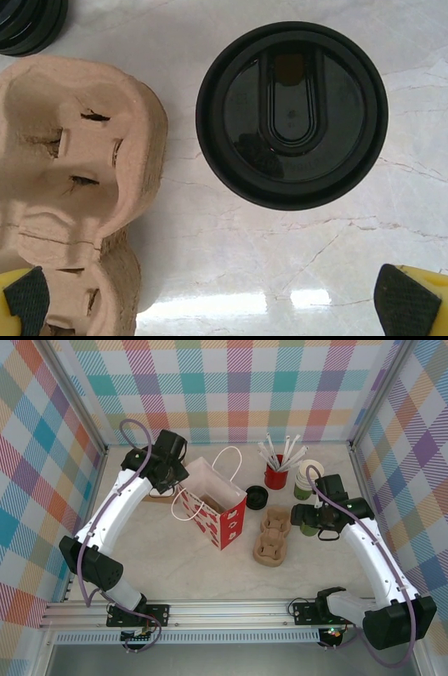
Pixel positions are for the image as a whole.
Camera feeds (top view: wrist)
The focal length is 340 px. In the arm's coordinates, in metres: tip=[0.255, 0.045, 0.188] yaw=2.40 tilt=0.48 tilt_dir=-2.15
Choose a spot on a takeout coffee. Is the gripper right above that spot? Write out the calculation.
Takeout coffee: pixel (292, 115)
Spot straight below the gripper: (228, 205)
Gap right in the image ≈ 0.032 m
Gap up in the image ≈ 0.055 m
Image right, in the arm's axes = (cos(yaw), sin(yaw)) = (cos(2.40), sin(2.40)) = (-0.737, 0.675)
Image up, in the arm's axes = (-sin(yaw), cos(yaw)) = (-0.675, -0.737)
Move = gap right × image right + gap up × image up = 0.032 × (-0.737, 0.675) + 0.055 × (-0.675, -0.737) = (-0.061, -0.019) m
Goal = tip + move = (0.255, 0.045) + (-0.061, -0.019) = (0.194, 0.026) m
Distance to move = √((-0.061)² + (-0.019)²) = 0.064 m
Lined up (within 0.02 m)? 0.064 ≥ 0.02, so no
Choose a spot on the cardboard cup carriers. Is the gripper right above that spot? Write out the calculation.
Cardboard cup carriers: pixel (65, 200)
Spot straight below the gripper: (228, 205)
Gap right in the image ≈ -0.099 m
Gap up in the image ≈ 0.012 m
Image right, in the arm's axes = (cos(yaw), sin(yaw)) = (cos(2.40), sin(2.40)) = (-0.737, 0.675)
Image up, in the arm's axes = (-sin(yaw), cos(yaw)) = (-0.675, -0.737)
Move = gap right × image right + gap up × image up = -0.099 × (-0.737, 0.675) + 0.012 × (-0.675, -0.737) = (0.065, -0.076) m
Goal = tip + move = (0.255, 0.045) + (0.065, -0.076) = (0.320, -0.031) m
Distance to move = √(0.065² + (-0.076)²) = 0.100 m
Lined up (within 0.02 m)? 0.100 ≥ 0.02, so no
